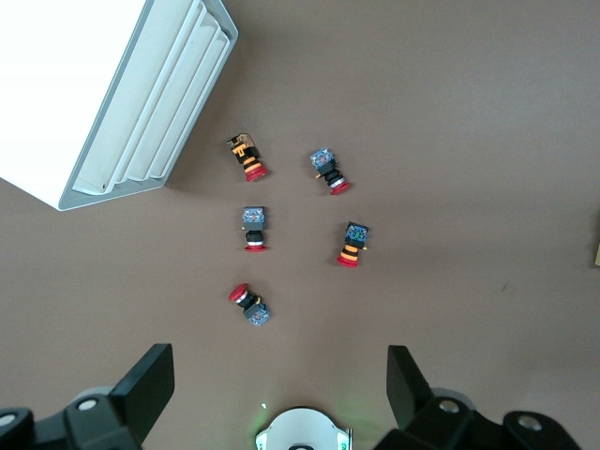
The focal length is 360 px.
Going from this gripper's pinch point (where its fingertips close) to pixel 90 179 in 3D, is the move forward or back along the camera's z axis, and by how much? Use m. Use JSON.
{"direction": "forward", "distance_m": 0.225}

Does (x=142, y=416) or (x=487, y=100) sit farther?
(x=487, y=100)

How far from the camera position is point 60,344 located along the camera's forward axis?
70.0cm

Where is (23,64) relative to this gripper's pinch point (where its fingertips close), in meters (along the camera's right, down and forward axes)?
(-0.242, -0.211, 0.162)

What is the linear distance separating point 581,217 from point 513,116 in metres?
0.226

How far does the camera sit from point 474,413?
0.105m

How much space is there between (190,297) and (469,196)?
0.540 meters

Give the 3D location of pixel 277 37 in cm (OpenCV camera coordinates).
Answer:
(-4.2, -31.1, 58.7)

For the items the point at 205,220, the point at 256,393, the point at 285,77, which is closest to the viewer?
the point at 285,77

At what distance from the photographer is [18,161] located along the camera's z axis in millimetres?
345

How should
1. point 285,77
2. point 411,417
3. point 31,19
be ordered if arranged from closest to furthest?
point 411,417 → point 31,19 → point 285,77

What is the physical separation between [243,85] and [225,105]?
0.044m

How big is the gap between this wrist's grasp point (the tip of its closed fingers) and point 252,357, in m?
0.580

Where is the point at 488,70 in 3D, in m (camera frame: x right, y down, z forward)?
(0.309, -0.263, 0.599)

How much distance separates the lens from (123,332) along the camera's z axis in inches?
27.34

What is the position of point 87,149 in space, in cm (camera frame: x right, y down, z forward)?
(-20.9, -7.7, 35.1)

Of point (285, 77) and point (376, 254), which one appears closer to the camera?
point (285, 77)

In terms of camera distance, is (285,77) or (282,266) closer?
(285,77)

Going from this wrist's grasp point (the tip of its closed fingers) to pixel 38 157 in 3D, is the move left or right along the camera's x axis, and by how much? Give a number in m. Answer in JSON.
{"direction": "left", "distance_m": 0.242}

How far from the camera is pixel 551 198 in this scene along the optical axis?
0.643 m

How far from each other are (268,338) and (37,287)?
444mm

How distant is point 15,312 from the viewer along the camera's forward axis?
26.99 inches

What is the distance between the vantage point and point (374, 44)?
590 mm

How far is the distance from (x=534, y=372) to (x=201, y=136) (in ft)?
2.557

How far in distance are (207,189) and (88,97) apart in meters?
0.312

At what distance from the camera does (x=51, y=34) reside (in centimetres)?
32.1

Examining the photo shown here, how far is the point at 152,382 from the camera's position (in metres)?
0.131
